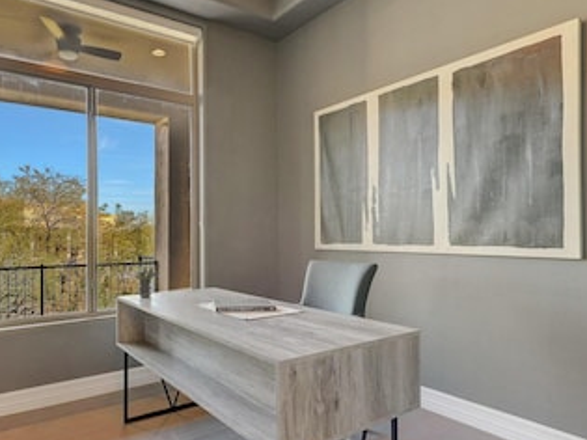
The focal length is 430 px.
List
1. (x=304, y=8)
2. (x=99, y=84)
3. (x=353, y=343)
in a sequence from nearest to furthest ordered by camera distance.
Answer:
(x=353, y=343), (x=99, y=84), (x=304, y=8)

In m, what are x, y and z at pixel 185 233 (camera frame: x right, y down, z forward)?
(-1.01, 0.13, 3.73)

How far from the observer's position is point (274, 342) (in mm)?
1579

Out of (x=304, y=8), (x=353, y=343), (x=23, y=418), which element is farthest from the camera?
(x=304, y=8)

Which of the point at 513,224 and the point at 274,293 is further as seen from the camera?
the point at 274,293

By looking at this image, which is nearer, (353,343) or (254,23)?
(353,343)

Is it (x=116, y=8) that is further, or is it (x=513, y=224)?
(x=116, y=8)

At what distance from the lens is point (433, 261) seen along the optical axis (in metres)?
3.03

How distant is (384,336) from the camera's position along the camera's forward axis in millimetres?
1708

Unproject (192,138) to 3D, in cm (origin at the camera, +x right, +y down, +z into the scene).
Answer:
(-94, -72, 377)

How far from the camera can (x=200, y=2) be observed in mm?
3442

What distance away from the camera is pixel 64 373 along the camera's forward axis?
278 cm

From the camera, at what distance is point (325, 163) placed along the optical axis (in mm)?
3737

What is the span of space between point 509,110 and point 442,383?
5.63 ft

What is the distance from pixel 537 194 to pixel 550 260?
0.35 metres

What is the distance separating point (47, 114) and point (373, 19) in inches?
101

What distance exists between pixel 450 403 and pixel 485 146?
162cm

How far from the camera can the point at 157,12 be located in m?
3.42

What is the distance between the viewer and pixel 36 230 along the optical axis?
291 centimetres

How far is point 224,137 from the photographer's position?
3.87 m

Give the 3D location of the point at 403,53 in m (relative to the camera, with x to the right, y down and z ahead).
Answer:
(0.71, -1.16, 3.24)

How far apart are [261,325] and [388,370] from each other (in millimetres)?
537

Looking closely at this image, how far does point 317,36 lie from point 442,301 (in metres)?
2.44
